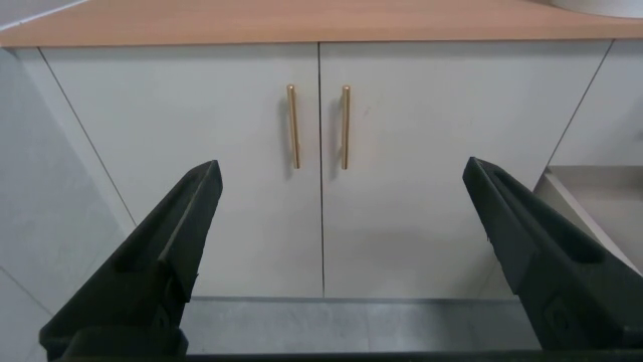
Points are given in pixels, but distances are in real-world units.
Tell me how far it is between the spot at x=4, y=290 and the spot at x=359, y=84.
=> ~22.8 inches
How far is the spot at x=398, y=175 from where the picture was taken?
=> ~23.2 inches
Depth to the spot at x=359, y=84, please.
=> ~18.7 inches
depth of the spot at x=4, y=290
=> ~17.7 inches
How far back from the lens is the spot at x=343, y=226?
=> ~26.7 inches
